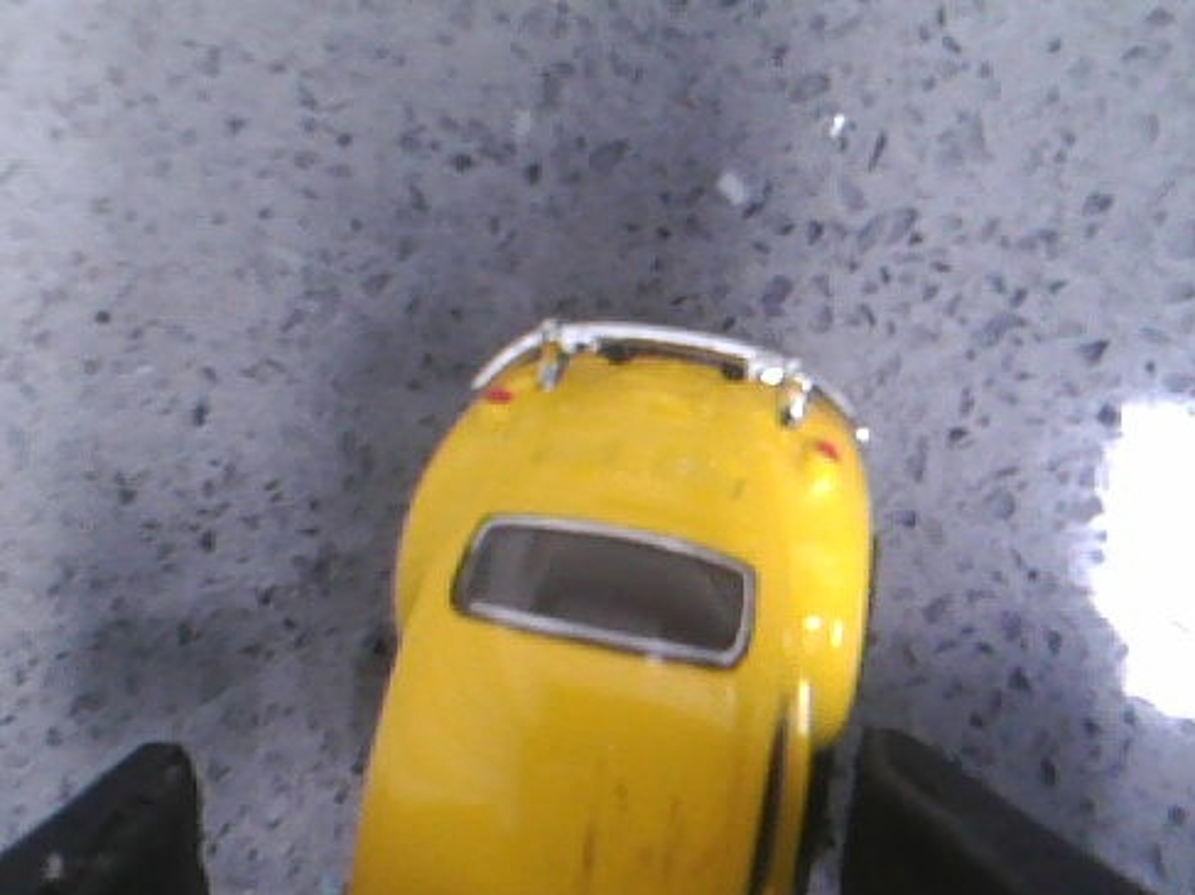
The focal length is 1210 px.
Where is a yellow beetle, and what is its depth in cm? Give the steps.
Position in the image: (634, 570)
Endpoints: (377, 734), (804, 803)
Apparent size = sqrt((804 - 377)^2 + (803 - 734)^2) = 433 px
Actual size: about 3.5 cm
Depth = focal length * actual size / apparent size = 1210 * 3.5 / 433 = 9.8 cm
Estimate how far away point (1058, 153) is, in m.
0.12
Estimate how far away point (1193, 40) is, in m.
0.12
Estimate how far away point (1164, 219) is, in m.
0.12
